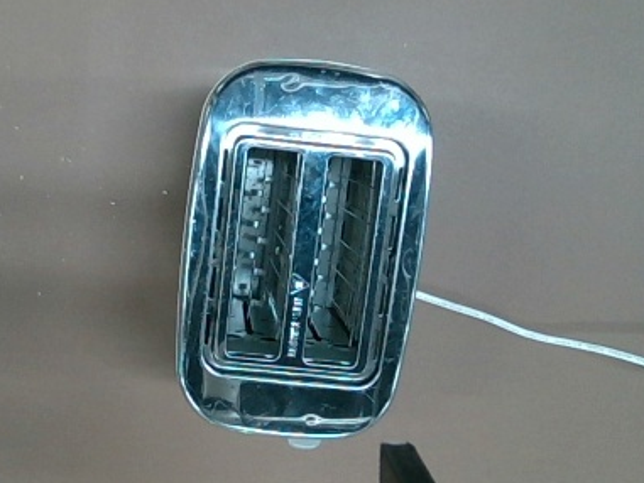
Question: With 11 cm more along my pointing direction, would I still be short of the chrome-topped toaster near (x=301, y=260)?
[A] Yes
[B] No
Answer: A

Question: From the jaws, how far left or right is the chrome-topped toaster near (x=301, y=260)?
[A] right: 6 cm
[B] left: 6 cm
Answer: A

